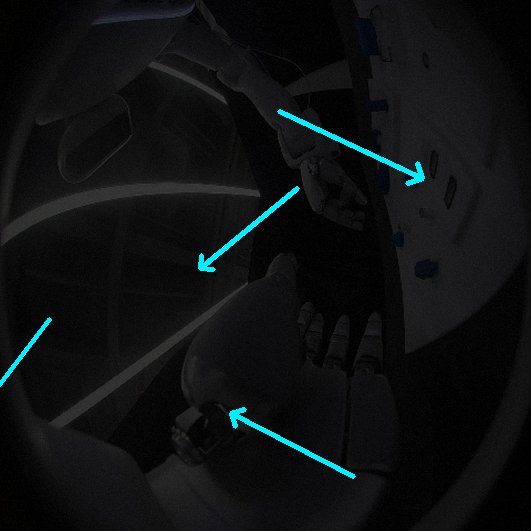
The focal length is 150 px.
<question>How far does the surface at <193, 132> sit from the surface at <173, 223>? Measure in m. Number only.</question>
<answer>1.496</answer>
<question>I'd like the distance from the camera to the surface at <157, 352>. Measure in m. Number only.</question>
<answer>1.188</answer>
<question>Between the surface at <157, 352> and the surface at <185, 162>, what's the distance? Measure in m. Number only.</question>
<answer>2.373</answer>
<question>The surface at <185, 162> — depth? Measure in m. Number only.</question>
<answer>2.173</answer>
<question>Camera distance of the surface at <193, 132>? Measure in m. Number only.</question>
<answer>2.211</answer>
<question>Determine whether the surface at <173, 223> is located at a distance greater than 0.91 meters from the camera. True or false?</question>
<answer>True</answer>
